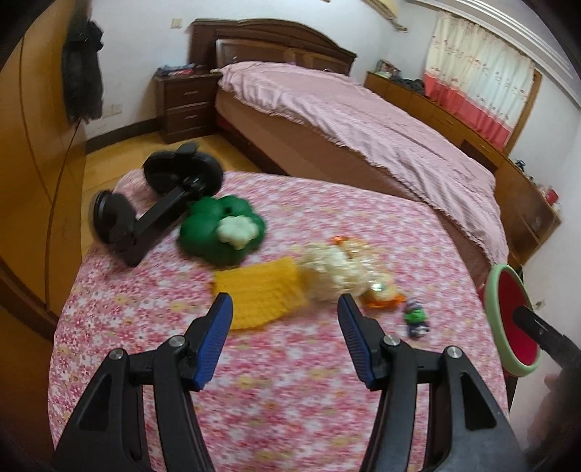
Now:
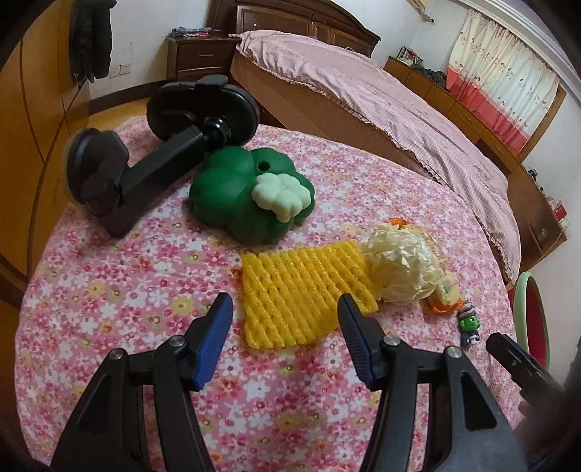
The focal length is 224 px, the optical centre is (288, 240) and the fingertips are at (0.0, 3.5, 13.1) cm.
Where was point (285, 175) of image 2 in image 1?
[241, 216]
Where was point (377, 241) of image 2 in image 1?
[306, 256]
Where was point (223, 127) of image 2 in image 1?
[199, 184]
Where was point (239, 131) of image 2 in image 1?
[210, 185]
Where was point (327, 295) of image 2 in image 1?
[271, 296]
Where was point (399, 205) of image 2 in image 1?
[347, 224]
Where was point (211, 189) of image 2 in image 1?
[193, 230]
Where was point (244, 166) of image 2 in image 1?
[215, 211]
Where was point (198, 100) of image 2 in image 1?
[179, 165]
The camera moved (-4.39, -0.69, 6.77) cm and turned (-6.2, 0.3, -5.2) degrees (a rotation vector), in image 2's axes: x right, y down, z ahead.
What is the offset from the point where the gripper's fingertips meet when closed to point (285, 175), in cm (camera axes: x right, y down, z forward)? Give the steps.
In image 1: (241, 216)
Lens distortion: small
Corrected for the turn = (241, 216) rotated by (6.2, -0.3, 5.2) degrees = (242, 187)
Shift in x = 242 − 285 = -43 px
Pixels from centre = 242 − 288 = -46 px
Depth = (focal length × move right − pixels from centre × move ahead) / shift = (224 × (-4.39) − (-46) × 6.77) / (-43) = (-983.36 − (-311.42)) / (-43) = -671.94 / (-43) = 15.6 cm
Right of the camera = (x − centre x) × depth / focal length = (285 − 288) × 15.6 / 224 = -0.2 cm
Down from the camera = (y − centre y) × depth / focal length = (175 − 240) × 15.6 / 224 = -4.5 cm
Offset = (right, down, depth) − fingertips = (-0.2, -4.5, 15.6) − (0.0, 3.5, 13.1) = (-0.2, -8.0, 2.5) cm
Between the fingers? no
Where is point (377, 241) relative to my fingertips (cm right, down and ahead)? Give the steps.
In image 1: (306, 256)
Lens distortion: small
Corrected for the turn = (306, 256) rotated by (6.2, -0.3, 5.2) degrees = (304, 233)
Shift in x = 304 − 377 = -73 px
Pixels from centre = 304 − 288 = 16 px
Depth = (focal length × move right − pixels from centre × move ahead) / shift = (224 × (-4.39) − 16 × 6.77) / (-73) = (-983.36 − 108.32) / (-73) = -1091.68 / (-73) = 15.0 cm
Right of the camera ≈ 6.3 cm
Down from the camera ≈ 0.1 cm
Offset = (right, down, depth) − fingertips = (6.3, 0.1, 15.0) − (0.0, 3.5, 13.1) = (6.3, -3.4, 1.9) cm
Between the fingers? no
